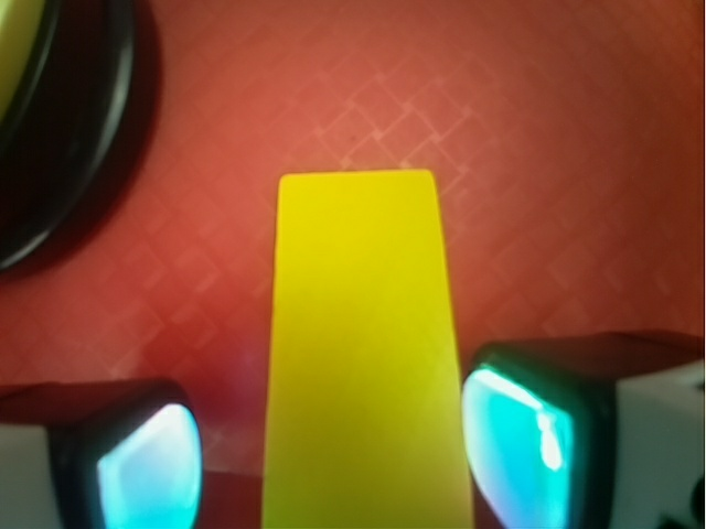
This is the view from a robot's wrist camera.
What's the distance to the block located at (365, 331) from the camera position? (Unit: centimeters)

I'd say 5.7cm.

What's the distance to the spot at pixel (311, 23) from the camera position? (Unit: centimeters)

The depth is 7.0cm.

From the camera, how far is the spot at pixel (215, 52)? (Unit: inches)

That's 2.8in.

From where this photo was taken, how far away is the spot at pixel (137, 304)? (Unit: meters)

Somewhere near 0.072m.

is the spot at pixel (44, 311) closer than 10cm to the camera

yep

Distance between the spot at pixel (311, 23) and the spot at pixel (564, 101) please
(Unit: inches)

Approximately 2.1in.

